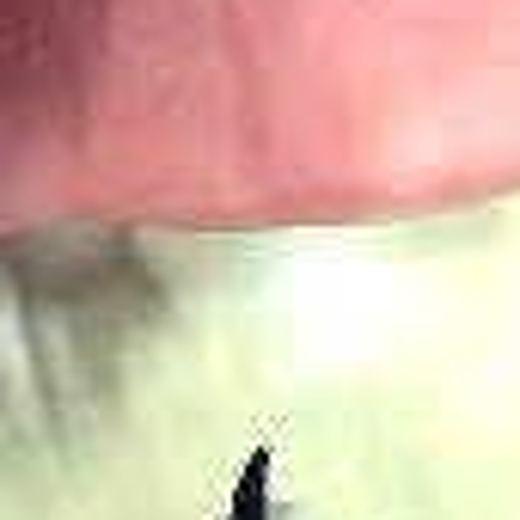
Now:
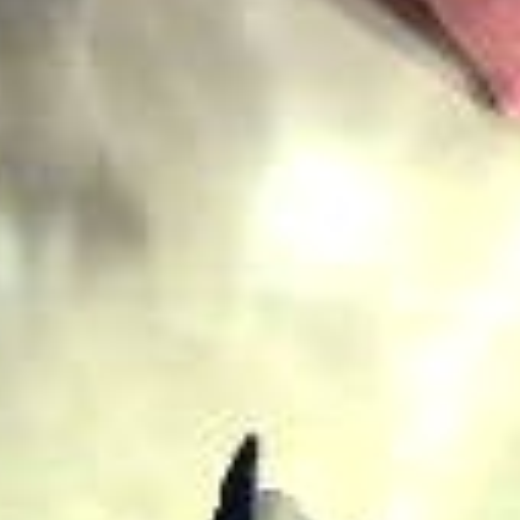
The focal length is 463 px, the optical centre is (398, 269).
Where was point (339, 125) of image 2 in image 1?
[22, 460]
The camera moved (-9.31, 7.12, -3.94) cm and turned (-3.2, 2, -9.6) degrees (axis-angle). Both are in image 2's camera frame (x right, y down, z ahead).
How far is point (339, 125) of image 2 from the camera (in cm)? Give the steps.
In image 1: (22, 460)
Lens distortion: too large to triangulate
Estimated depth: about 13.4 cm
